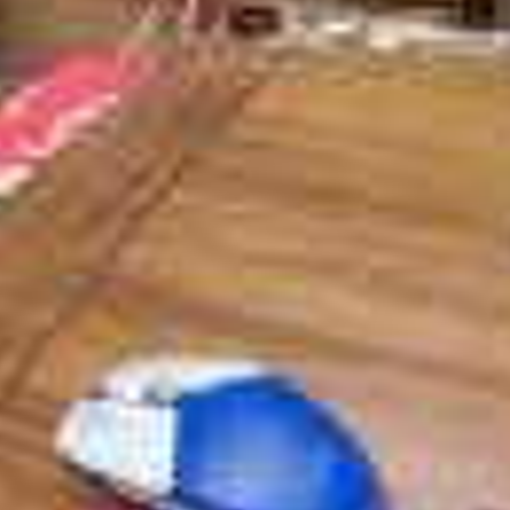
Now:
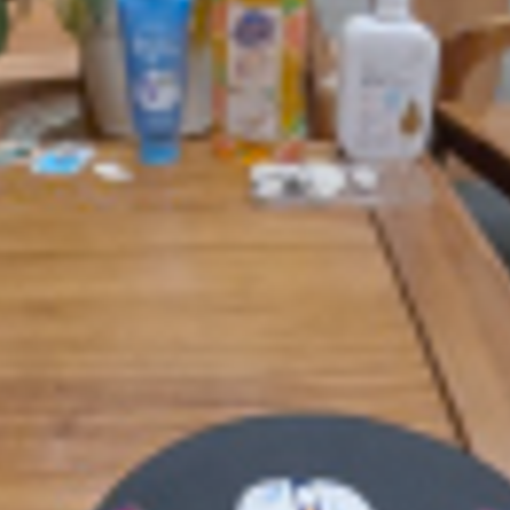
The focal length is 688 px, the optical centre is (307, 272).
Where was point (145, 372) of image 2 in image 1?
out of view
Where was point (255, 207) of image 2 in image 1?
out of view
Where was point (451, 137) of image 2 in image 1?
out of view
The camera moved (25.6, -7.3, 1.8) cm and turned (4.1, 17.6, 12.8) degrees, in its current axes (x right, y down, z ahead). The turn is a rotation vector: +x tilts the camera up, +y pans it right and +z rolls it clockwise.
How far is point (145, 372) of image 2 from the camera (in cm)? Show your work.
Same point in image 1: out of view, so can't triangulate
Depth by eye ≈ 37.6 cm
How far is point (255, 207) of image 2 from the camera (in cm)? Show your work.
Same point in image 1: out of view, so can't triangulate
Depth by eye ≈ 55.0 cm
